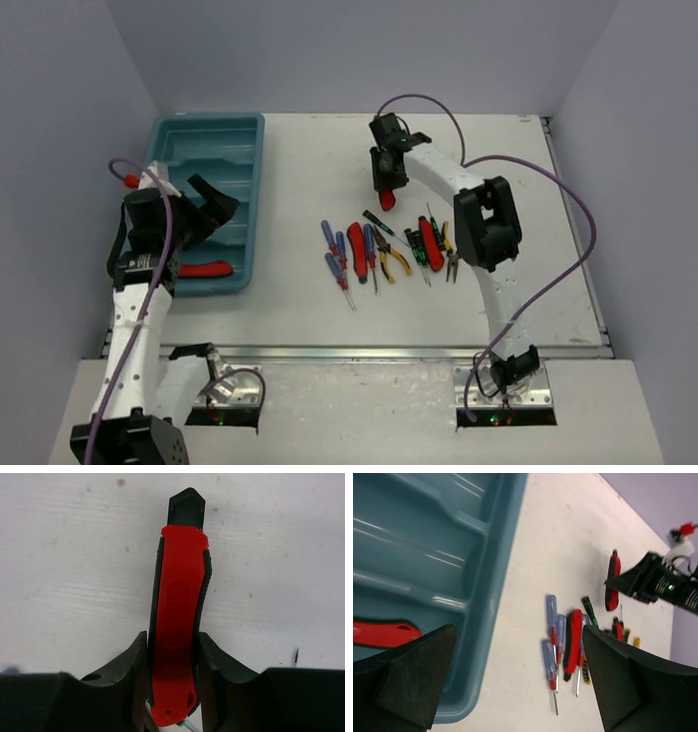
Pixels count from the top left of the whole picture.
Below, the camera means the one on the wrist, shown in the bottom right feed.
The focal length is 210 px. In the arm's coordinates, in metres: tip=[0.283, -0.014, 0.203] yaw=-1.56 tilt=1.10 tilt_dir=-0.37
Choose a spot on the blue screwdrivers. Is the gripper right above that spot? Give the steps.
Blue screwdrivers: at (552, 635)
Spot straight below the gripper: (442, 626)
Gap right in the image: about 0.214 m
Gap up in the image: about -0.019 m
Image right, in the arm's axes = (cos(yaw), sin(yaw)) = (cos(-1.56), sin(-1.56)) = (0.011, -1.000)
Image up, in the arm's axes = (-sin(yaw), cos(yaw)) = (1.000, 0.011)
Move = gap right * image right + gap up * image up = 0.214 * (0.011, -1.000) + (-0.019) * (1.000, 0.011) = (-0.017, -0.214) m
Goal = tip + move = (0.283, -0.014) + (-0.017, -0.214) = (0.266, -0.228) m
Length of the move = sqrt((-0.017)^2 + (-0.214)^2) = 0.215 m
Lined up (within 0.02 m)? 0.215 >= 0.02, so no
